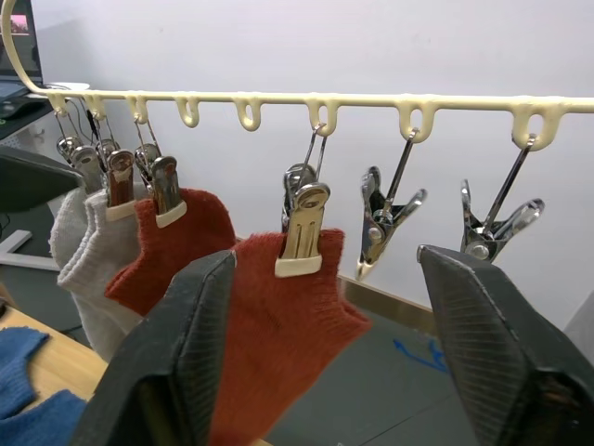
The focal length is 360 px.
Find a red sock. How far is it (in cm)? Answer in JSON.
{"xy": [202, 232], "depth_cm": 23.6}
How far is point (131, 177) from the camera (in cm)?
22.7
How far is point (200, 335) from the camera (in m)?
0.07
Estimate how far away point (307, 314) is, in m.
0.20
